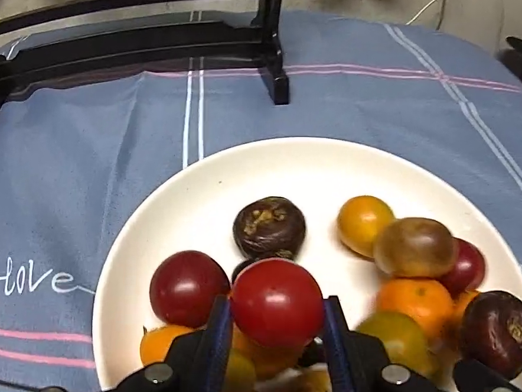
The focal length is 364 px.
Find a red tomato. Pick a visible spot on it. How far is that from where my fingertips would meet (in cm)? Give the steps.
Where the fingertips would meet: at (274, 307), depth ≈ 13.1 cm
Red tomato: at (276, 302), depth ≈ 10.8 cm
Ahead = object depth - fingertip depth = 10.8 - 13.1 = -2.3 cm
Right of the fingertips ≈ 0.1 cm
Down from the fingertips ≈ -0.8 cm
Distance = √(ahead² + right² + down²) = √((-2.3)² + 0.1² + (-0.8)²) = 2.4 cm
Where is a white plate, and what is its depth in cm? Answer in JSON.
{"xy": [215, 181], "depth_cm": 24.1}
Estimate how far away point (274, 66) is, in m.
0.361
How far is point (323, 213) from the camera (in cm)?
25.3
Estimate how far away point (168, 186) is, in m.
0.220
